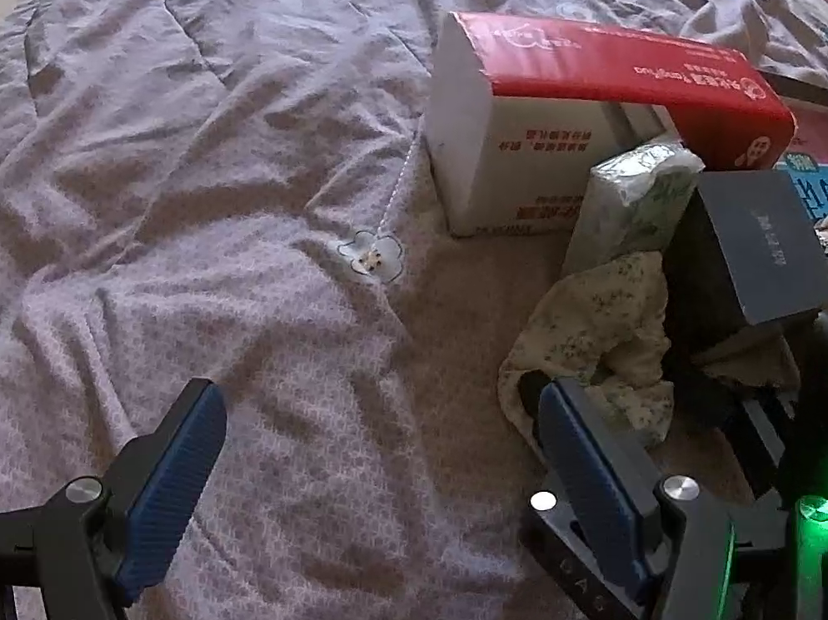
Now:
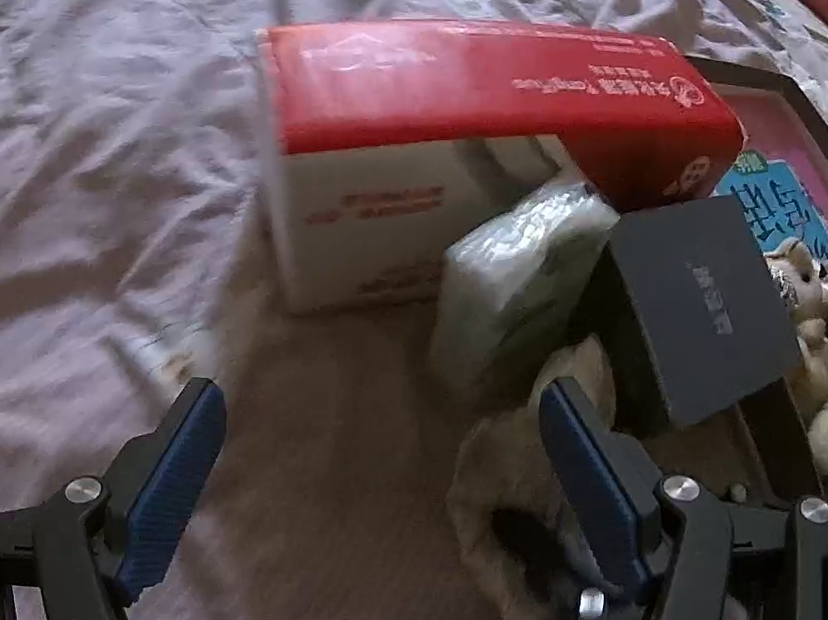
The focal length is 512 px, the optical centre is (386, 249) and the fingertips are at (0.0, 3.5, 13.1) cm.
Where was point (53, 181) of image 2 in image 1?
[245, 117]
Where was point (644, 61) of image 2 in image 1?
[722, 64]
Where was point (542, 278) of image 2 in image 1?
[652, 202]
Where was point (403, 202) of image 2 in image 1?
[564, 141]
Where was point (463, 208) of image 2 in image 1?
[602, 149]
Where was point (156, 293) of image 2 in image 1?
[343, 210]
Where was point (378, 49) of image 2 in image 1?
[542, 36]
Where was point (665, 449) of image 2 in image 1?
[723, 352]
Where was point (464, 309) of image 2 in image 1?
[600, 209]
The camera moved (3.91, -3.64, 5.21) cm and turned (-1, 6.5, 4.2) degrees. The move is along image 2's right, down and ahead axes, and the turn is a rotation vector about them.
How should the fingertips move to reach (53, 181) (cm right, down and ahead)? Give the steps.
Same point in image 1: (245, 117)
Lens distortion: too large to triangulate
Estimated depth ≈ 18.7 cm
Right of the camera ≈ -14.4 cm
Down from the camera ≈ -3.0 cm
From the fingertips = (right, down, depth) − fingertips = (-14.4, -3.0, 18.7) − (0.0, 3.5, 13.1) = (-14.4, -6.5, 5.6) cm
Would the fingertips close on that exact spot? no
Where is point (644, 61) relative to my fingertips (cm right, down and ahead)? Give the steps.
Same point in image 1: (722, 64)
Lens distortion: too large to triangulate
Estimated depth ≈ 17.4 cm
Right of the camera ≈ 10.2 cm
Down from the camera ≈ -7.5 cm
From the fingertips = (right, down, depth) − fingertips = (10.2, -7.5, 17.4) − (0.0, 3.5, 13.1) = (10.2, -11.0, 4.3) cm
Would the fingertips close on that exact spot? no
